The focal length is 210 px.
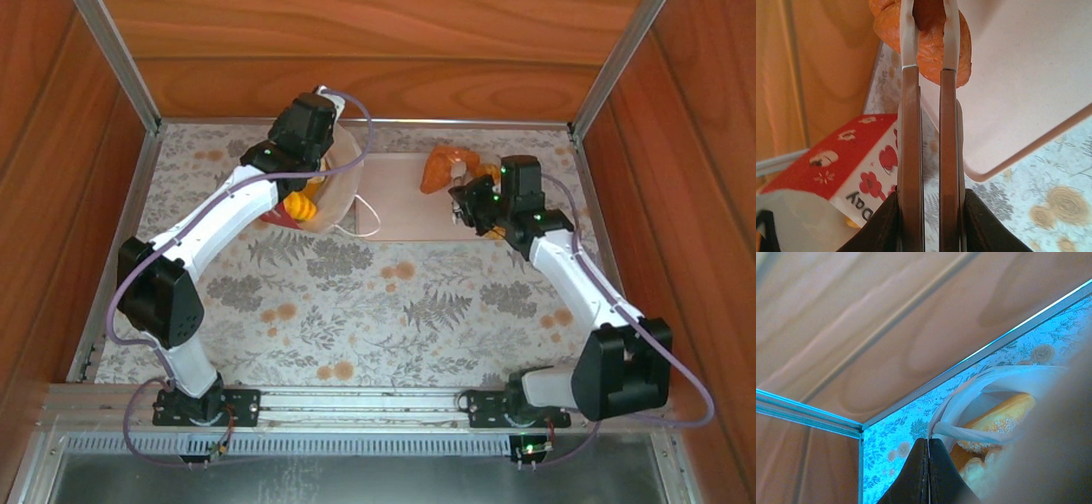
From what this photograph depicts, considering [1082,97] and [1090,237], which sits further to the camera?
[1090,237]

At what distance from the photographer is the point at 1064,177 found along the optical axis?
0.229m

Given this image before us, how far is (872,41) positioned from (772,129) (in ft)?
1.337

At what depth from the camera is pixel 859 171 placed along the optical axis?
0.926ft

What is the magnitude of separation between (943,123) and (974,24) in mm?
238

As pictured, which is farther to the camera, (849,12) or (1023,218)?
(849,12)

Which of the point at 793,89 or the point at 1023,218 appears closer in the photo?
the point at 1023,218

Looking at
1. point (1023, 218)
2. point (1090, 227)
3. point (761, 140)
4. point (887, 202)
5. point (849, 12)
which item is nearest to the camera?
point (887, 202)

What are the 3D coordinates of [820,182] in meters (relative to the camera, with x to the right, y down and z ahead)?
(-0.124, 0.068, 0.253)

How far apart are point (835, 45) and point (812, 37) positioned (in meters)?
0.054

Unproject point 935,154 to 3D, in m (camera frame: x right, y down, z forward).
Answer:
(0.024, 0.057, 0.425)

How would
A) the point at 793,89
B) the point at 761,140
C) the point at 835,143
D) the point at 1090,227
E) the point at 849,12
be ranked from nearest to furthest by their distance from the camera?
the point at 1090,227 < the point at 835,143 < the point at 849,12 < the point at 793,89 < the point at 761,140

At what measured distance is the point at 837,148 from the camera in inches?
12.88

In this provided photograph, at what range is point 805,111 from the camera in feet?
2.108

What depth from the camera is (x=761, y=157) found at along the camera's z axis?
0.722 metres

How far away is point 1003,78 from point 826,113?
60.6cm

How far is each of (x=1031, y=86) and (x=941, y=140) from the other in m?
0.193

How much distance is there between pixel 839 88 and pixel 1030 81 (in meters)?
0.543

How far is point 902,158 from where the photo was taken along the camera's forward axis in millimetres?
82

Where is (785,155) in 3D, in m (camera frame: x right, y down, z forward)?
(-0.514, 0.108, 0.778)

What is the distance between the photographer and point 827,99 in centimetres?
64.3

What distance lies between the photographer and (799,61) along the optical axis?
1.622 ft

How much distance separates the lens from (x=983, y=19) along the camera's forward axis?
0.263 meters
